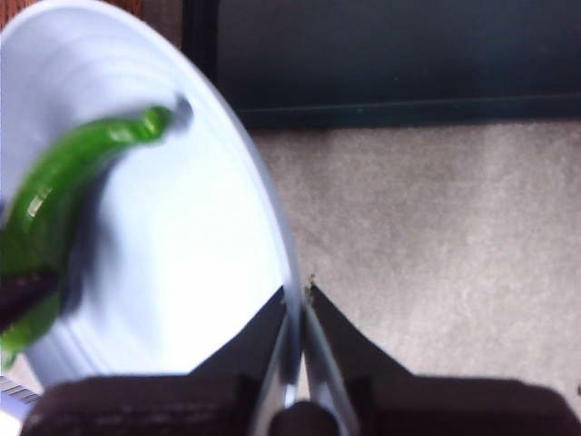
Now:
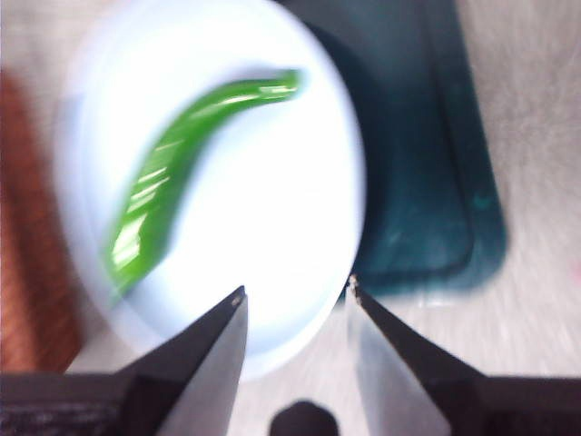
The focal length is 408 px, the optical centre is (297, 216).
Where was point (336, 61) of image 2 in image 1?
out of view
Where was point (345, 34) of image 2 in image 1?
out of view
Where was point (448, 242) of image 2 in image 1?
out of view
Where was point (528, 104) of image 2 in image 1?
out of view
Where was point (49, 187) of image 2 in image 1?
out of view
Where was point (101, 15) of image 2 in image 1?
out of view
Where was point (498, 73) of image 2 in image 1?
out of view
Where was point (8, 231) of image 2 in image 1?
out of view
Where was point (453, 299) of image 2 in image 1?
out of view
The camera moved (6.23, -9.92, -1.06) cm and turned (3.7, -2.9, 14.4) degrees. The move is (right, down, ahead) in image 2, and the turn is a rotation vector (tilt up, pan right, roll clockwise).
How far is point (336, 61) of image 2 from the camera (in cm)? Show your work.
In image 1: out of view, so can't triangulate
Estimated depth ≈ 19.2 cm
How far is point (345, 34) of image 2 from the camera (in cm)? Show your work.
In image 1: out of view, so can't triangulate
Estimated depth ≈ 18.7 cm
